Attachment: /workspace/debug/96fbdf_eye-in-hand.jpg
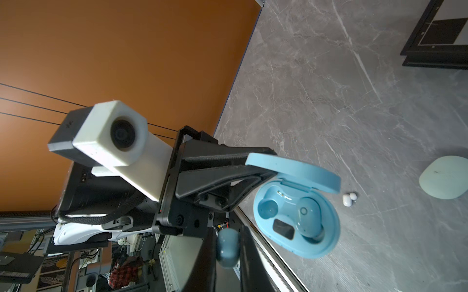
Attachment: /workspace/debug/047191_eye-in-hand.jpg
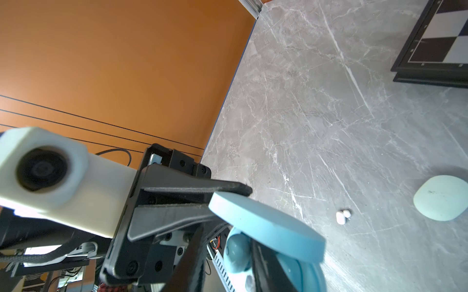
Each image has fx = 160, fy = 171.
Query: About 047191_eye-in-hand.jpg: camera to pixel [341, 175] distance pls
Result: 0.32 m
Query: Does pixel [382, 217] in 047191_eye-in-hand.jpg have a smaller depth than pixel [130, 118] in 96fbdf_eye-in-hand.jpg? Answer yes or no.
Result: no
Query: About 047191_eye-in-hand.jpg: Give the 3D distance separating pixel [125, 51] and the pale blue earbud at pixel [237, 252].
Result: 0.64 m
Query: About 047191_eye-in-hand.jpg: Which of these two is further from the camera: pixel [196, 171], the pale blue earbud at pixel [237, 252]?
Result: pixel [196, 171]
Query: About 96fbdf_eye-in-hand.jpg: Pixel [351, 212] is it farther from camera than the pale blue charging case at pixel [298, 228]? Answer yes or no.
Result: yes
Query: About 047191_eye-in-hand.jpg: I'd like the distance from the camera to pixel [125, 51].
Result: 0.52 m
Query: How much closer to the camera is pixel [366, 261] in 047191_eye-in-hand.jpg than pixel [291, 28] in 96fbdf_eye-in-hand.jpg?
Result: 0.24 m
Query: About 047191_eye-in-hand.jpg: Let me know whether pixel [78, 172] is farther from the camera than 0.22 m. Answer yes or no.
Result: no
